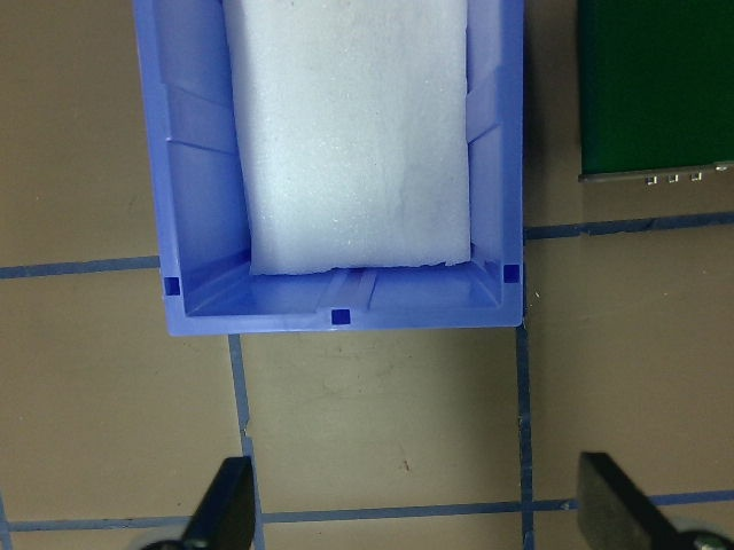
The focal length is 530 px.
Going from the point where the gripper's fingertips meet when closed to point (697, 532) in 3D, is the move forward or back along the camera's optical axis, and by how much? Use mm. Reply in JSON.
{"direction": "back", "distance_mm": 55}

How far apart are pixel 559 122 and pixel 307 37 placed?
0.649 ft

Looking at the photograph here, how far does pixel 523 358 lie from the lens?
1.449 feet

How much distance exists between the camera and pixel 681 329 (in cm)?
43.2

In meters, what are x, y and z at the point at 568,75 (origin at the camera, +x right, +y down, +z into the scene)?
(0.149, -0.153, 0.401)

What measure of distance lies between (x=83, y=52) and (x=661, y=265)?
48.6cm

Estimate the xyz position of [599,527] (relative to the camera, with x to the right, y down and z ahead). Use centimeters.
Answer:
(5.6, 6.2, 13.1)

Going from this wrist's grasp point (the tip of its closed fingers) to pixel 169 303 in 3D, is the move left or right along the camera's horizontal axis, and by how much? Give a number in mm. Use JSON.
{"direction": "left", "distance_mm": 127}

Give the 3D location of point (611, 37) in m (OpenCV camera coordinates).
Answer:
(0.151, -0.150, 0.331)

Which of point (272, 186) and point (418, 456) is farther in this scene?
point (418, 456)

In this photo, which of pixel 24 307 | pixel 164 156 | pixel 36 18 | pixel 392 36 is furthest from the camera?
pixel 24 307

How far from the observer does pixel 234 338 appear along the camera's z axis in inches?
17.72

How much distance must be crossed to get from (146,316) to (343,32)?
27.8 cm

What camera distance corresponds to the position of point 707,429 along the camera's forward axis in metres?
0.446

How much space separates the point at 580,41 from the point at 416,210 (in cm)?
15.3

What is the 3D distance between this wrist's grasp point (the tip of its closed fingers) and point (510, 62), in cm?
21.1

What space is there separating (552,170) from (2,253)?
0.456m

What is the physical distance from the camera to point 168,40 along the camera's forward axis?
0.966ft

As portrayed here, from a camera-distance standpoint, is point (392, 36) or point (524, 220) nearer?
point (392, 36)

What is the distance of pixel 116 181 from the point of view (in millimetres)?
431

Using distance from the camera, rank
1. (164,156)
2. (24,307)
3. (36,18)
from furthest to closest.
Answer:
(24,307) → (36,18) → (164,156)

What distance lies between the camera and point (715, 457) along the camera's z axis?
1.476 feet

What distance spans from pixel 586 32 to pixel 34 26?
0.409 m

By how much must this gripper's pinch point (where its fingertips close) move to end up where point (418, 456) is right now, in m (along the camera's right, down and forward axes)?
(0.029, 0.098, 0.301)

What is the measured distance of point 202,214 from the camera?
33.3 cm

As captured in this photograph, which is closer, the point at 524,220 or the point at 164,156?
the point at 164,156

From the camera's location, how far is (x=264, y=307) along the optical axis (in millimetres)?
322
